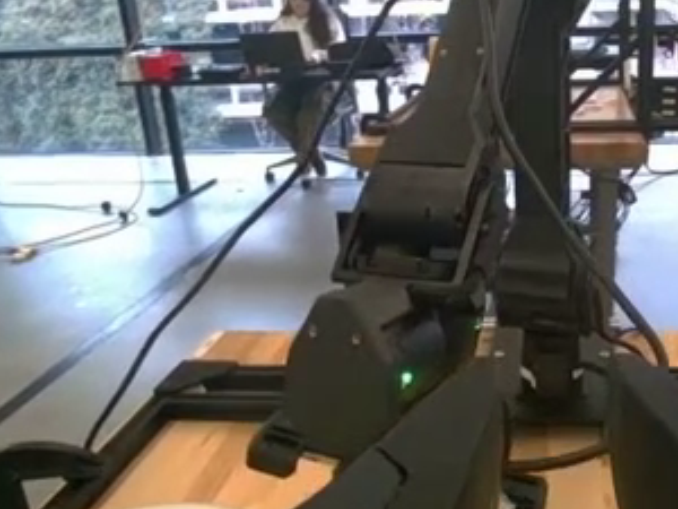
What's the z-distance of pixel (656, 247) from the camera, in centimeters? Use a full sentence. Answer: Looking through the camera, pixel (656, 247) is about 294.6 centimeters away.
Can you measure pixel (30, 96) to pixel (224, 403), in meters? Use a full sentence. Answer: In the real scene, pixel (30, 96) and pixel (224, 403) are separated by 5.023 meters, point to point.
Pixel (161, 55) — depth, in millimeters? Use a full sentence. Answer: In camera coordinates, pixel (161, 55) has a depth of 4232 millimeters.
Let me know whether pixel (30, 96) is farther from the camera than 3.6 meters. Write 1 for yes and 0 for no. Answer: 1
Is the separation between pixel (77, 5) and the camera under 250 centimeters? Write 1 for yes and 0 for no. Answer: 0
